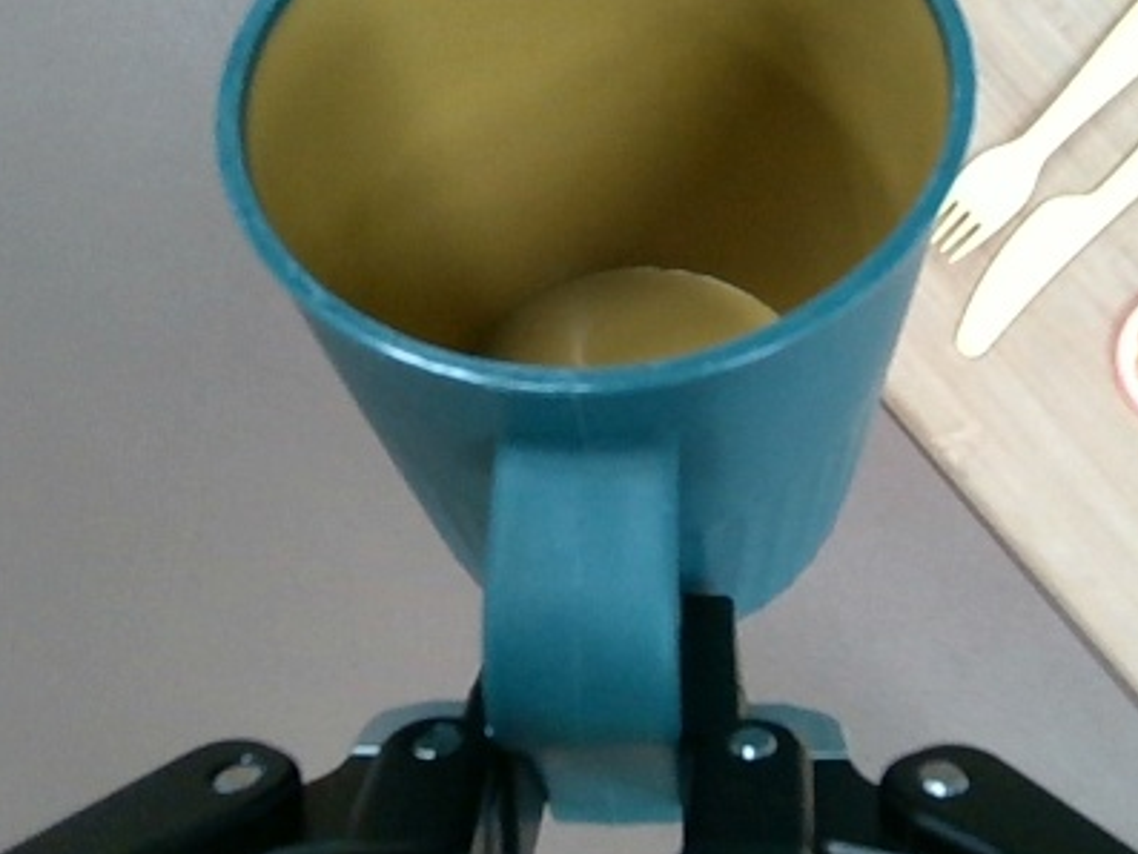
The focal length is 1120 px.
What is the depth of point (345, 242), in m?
0.143
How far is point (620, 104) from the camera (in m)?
0.167
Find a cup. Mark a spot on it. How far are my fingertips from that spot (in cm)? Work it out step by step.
Where the fingertips would meet: pixel (618, 704), depth ~ 16.4 cm
Cup: pixel (594, 121), depth ~ 17.0 cm
Ahead = object depth - fingertip depth = 17.0 - 16.4 = 0.6 cm
Right of the fingertips ~ -0.4 cm
Down from the fingertips ~ -8.7 cm
Total distance = sqrt(ahead**2 + right**2 + down**2) = sqrt(0.6**2 + (-0.4)**2 + (-8.7)**2) = 8.7 cm
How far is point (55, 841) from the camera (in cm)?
10.0
